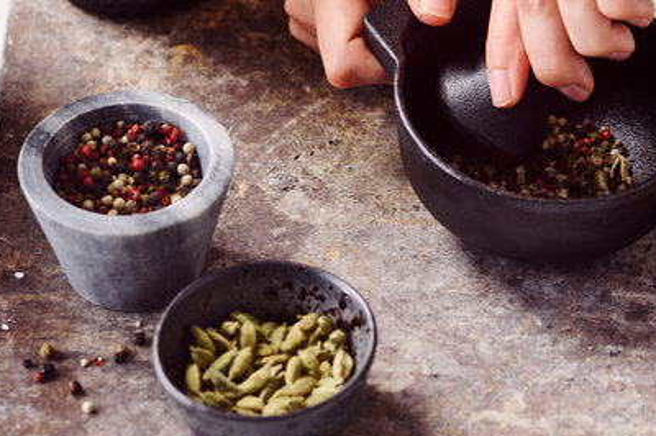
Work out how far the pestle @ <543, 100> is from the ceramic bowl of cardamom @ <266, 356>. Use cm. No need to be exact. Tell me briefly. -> Somewhere around 16 cm.
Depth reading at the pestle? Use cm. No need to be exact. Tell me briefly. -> Estimated at 73 cm.
